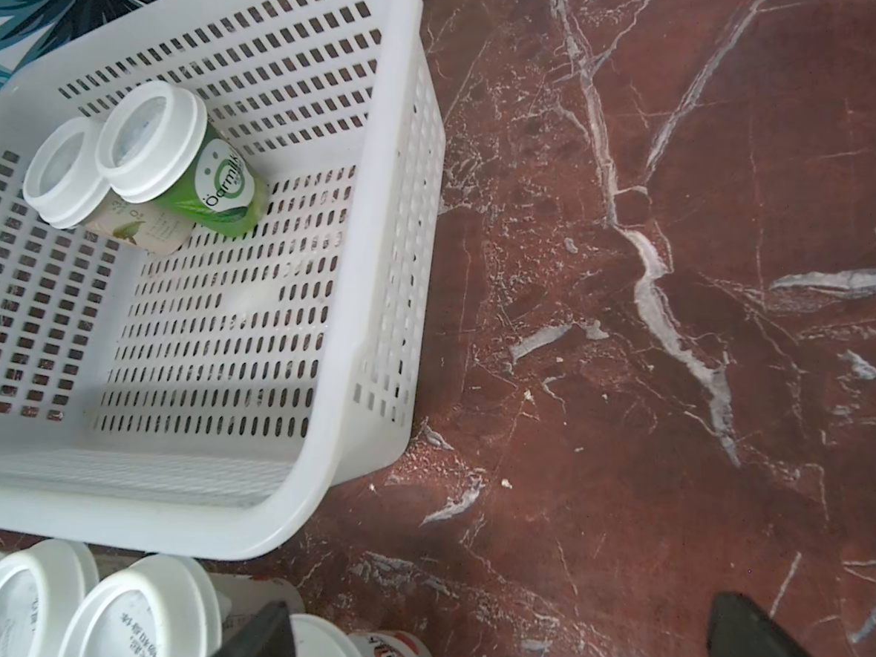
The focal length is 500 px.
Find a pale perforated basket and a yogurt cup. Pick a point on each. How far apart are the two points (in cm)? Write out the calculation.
Pale perforated basket: at (106, 394), depth ~ 36.2 cm
Yogurt cup: at (165, 159), depth ~ 28.8 cm
Difference in the image plane ~ 16.3 cm
Depth difference = 36.2 - 28.8 = 7.4 cm
Distance = sqrt(difference in the image plane**2 + depth difference**2) = sqrt(16.3**2 + 7.4**2) = 17.9 cm
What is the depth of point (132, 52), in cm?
31.2
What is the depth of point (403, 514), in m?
0.251
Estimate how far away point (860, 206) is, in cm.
21.5
